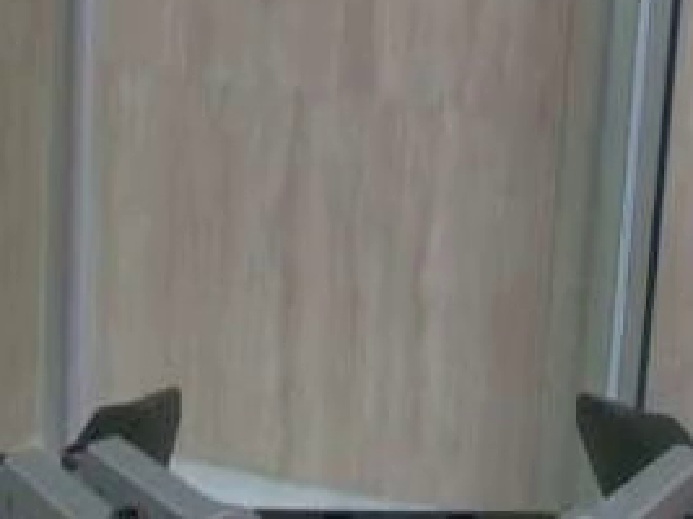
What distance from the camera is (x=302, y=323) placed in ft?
4.201

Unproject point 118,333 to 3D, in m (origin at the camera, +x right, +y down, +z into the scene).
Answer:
(-0.351, 0.081, 1.320)

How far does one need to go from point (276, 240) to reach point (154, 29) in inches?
11.85

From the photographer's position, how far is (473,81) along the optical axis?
1197mm

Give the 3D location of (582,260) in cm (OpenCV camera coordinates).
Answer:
(33.3, -0.3, 119.5)

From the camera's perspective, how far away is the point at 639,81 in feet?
2.580

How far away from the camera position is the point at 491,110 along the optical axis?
3.930 feet

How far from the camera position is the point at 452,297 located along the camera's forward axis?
4.064 feet

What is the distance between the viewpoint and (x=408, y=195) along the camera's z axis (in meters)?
1.232

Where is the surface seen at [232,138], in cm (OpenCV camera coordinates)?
(-17.0, -13.9, 126.0)

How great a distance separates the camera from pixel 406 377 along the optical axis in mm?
1265

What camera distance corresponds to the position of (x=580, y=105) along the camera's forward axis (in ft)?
3.854

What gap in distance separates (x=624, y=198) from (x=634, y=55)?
0.334 feet

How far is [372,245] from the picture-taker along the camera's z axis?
1.250 m

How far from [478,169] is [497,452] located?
308mm

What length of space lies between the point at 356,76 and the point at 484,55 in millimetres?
184
